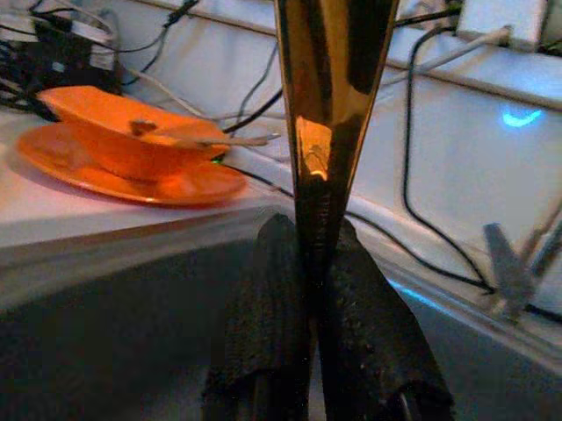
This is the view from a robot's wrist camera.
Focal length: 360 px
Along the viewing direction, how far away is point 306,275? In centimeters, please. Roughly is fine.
8 cm
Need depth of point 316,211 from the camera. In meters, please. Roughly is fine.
0.07 m
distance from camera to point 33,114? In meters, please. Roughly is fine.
0.46 m
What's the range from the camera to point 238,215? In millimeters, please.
368 mm
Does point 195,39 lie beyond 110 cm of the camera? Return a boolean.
false
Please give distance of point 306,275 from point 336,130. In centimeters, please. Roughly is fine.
3 cm
